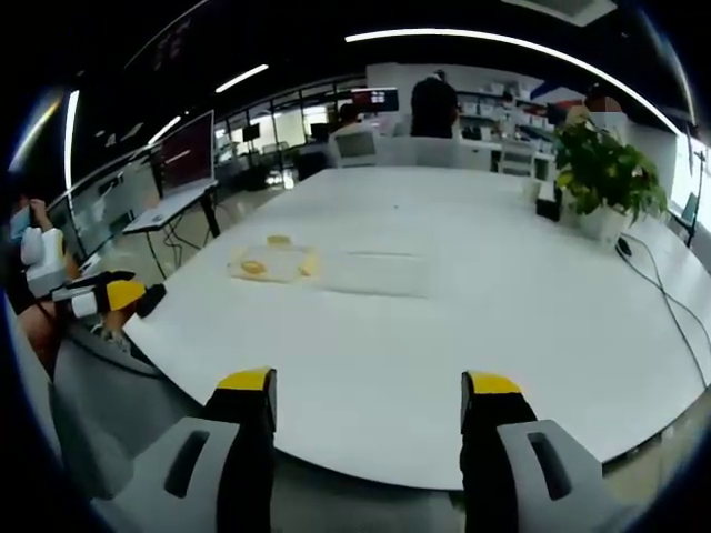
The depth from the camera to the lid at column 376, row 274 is 14.9 inches.
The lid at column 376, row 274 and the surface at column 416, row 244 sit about 4.6 inches from each other.
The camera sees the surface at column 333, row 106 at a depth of 183.0 inches.
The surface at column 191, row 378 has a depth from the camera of 9.0 inches.
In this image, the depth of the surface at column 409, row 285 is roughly 13.7 inches.
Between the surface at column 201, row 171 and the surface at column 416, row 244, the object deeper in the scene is the surface at column 201, row 171.
